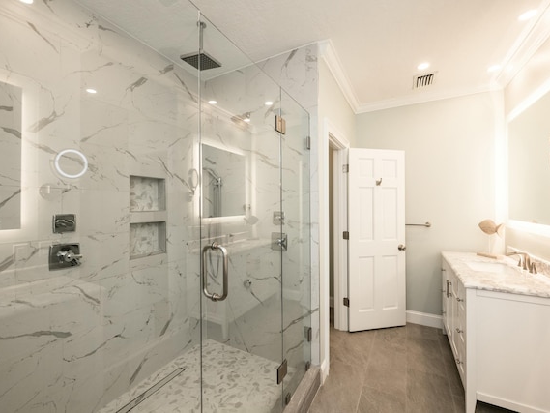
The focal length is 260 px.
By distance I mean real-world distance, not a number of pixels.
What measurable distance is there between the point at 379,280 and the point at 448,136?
1824mm

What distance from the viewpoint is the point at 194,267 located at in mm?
1928

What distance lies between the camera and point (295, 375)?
75.2 inches

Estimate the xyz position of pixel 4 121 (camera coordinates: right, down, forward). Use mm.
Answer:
(-1199, -377, 1161)

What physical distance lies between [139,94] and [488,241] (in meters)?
3.52

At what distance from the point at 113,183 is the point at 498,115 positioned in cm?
366

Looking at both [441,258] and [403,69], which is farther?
[441,258]

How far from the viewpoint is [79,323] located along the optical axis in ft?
4.74

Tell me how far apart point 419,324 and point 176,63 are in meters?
3.57

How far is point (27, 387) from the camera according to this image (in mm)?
1247

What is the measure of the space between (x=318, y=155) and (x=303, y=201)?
40cm

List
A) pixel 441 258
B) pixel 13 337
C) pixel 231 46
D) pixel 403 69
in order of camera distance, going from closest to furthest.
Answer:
pixel 13 337
pixel 231 46
pixel 403 69
pixel 441 258

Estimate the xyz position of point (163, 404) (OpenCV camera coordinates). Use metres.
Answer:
(-0.71, 1.26, 1.68)

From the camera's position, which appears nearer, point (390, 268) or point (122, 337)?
point (122, 337)

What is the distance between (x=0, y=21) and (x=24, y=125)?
44 cm

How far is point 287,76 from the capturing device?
7.28 feet

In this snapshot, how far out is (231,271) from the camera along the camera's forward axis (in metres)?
1.51

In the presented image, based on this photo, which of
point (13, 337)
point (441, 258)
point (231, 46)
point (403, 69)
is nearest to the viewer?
point (13, 337)

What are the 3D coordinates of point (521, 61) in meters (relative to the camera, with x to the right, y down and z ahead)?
(2.11, -1.24, 2.28)

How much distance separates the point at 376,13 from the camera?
179 cm

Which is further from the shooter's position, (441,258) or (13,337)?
(441,258)

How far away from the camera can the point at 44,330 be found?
1.31m

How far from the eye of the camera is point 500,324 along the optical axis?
1.66m
